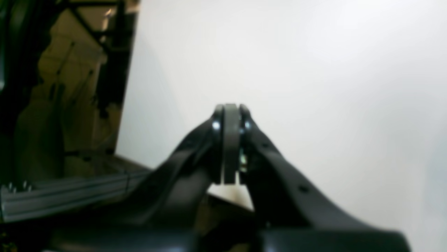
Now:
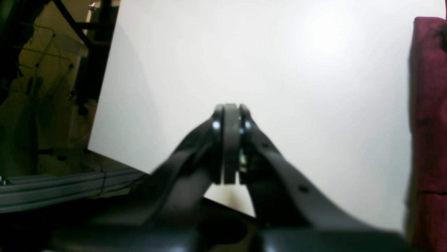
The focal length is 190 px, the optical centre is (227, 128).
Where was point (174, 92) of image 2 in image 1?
[198, 94]
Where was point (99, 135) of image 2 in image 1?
[125, 137]
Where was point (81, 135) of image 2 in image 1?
[103, 137]
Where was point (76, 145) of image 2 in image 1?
[99, 147]
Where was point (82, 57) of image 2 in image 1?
[102, 63]
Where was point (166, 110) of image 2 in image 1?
[191, 112]
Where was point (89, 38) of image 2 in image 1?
[107, 45]
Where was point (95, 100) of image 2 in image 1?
[116, 103]
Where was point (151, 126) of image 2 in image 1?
[176, 129]
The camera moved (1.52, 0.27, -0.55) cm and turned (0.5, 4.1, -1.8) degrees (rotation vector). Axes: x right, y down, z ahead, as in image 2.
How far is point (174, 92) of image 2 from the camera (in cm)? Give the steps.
In image 1: (198, 94)
Lens distortion: small
Without the rotation = (198, 94) rotated by (-0.5, -4.1, 1.8) degrees = (185, 94)
Disparity in x = 185 − 174 = 11 px
Pixels from centre = 185 − 227 = -42 px
Depth = (focal length × move right − pixels from centre × move ahead) / disparity = (190 × 1.52 − (-42) × (-0.55)) / 11 = (288.8 − 23.1) / 11 = 265.7 / 11 = 24.2 cm
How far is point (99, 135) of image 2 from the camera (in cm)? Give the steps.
In image 1: (125, 137)
Lens distortion: small
Without the rotation = (125, 137) rotated by (-0.5, -4.1, 1.8) degrees = (106, 136)
Disparity in x = 106 − 99 = 7 px, too small to triangulate
Estimated depth ≈ 28.6 cm
